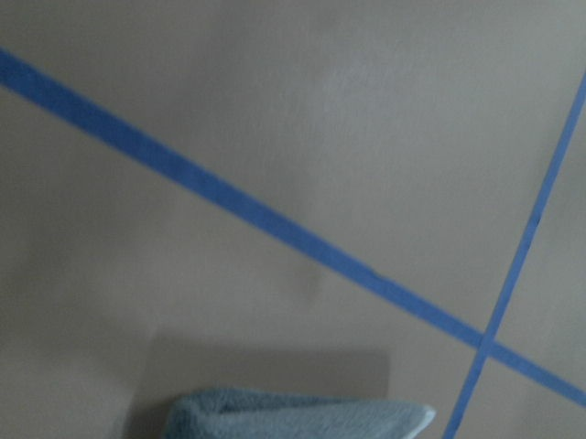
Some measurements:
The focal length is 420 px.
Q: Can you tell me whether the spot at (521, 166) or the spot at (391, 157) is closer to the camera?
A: The spot at (391, 157)
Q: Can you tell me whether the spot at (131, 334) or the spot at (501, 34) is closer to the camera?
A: The spot at (131, 334)
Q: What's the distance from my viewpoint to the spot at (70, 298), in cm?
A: Approximately 15.4 cm
